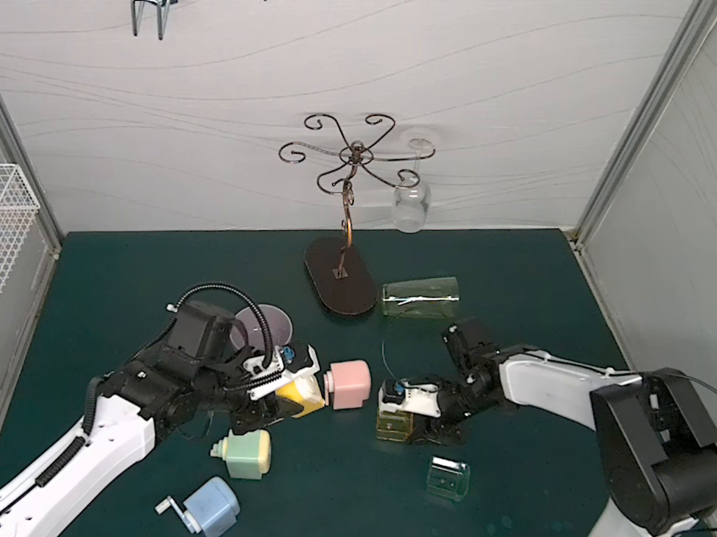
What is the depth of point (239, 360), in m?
0.732
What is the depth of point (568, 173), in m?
1.162
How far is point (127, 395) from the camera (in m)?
0.566
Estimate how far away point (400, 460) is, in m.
0.925
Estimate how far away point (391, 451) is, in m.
0.922
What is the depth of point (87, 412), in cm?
51.8
